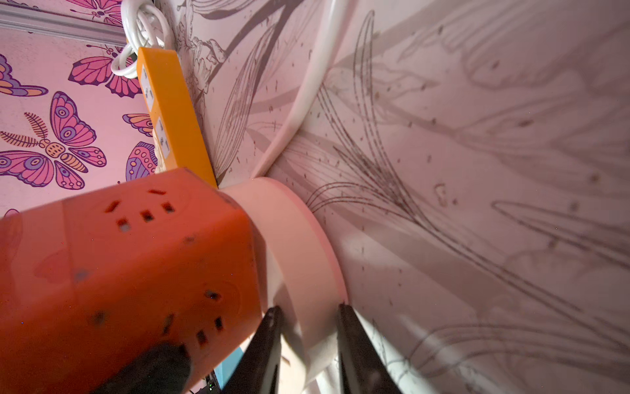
Input: distance from camera to the spot at pixel <415, 219>, in cm?
Output: about 7.2 centimetres
Input: The spot at pixel <499, 179> is how far from the spot at pixel <392, 70>, in cm?
Output: about 4.2 centimetres
Input: What distance is there between the spot at pixel <415, 219> and the spot at pixel <412, 179>, in cm?
Output: about 1.2 centimetres
